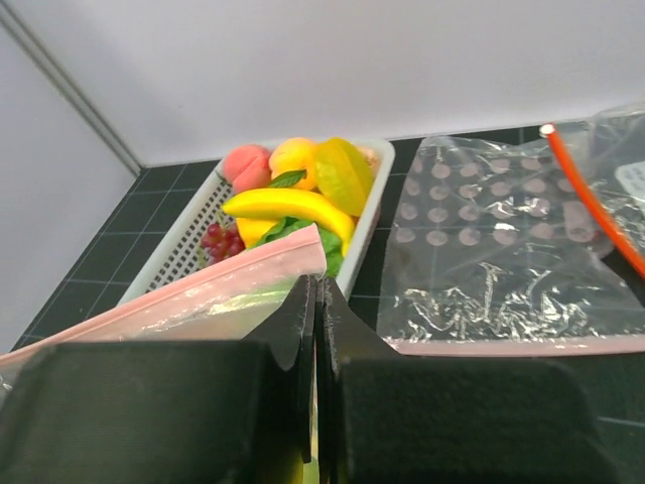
the point at column 389, row 127 camera depth: 665 mm
depth of the point at column 369, row 196: 438 mm
the point at column 58, row 170 / the point at column 391, row 101 distance: 627 mm
